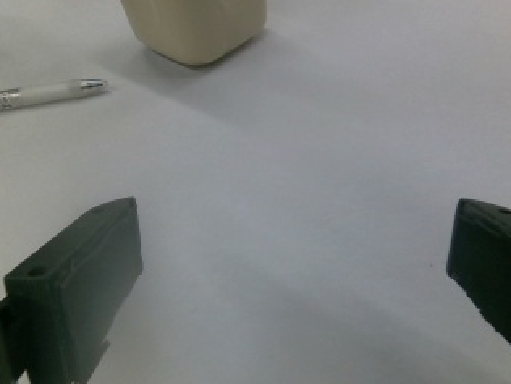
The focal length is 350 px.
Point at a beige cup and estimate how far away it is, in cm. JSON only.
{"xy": [194, 26], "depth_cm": 21.1}
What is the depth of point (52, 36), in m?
0.294
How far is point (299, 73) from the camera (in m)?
0.226
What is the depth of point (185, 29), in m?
0.213
